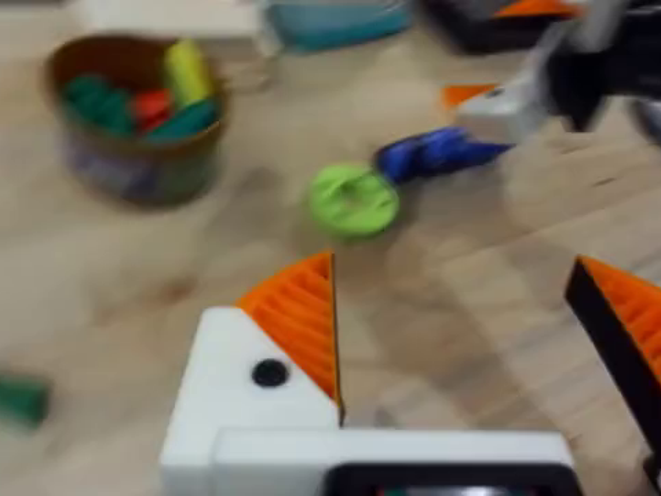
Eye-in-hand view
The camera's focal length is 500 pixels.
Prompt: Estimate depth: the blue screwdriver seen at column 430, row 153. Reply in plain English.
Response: The camera sees the blue screwdriver seen at column 430, row 153 at a depth of 55.6 cm.

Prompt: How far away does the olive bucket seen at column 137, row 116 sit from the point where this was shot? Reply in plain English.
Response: The olive bucket seen at column 137, row 116 appears at a camera distance of 43.0 cm.

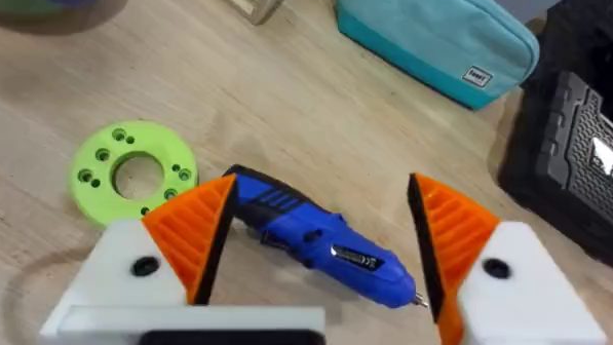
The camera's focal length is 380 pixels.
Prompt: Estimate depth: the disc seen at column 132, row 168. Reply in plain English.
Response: The camera sees the disc seen at column 132, row 168 at a depth of 30.5 cm.

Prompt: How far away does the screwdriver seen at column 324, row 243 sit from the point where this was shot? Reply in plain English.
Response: The screwdriver seen at column 324, row 243 appears at a camera distance of 31.3 cm.

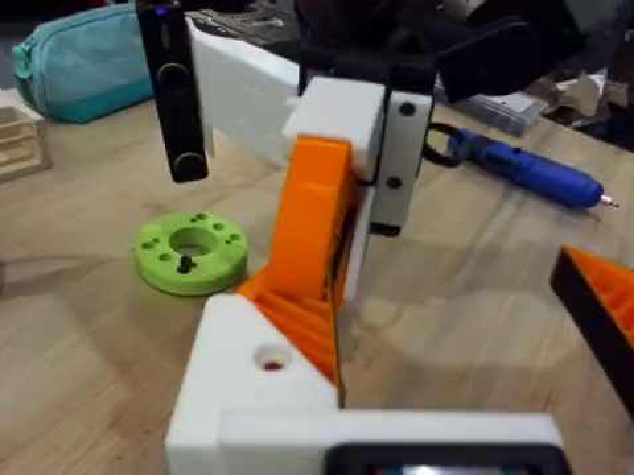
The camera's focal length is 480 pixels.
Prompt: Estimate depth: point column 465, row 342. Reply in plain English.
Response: The camera sees point column 465, row 342 at a depth of 38.8 cm.

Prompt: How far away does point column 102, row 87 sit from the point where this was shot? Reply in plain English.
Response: Point column 102, row 87 appears at a camera distance of 55.4 cm.

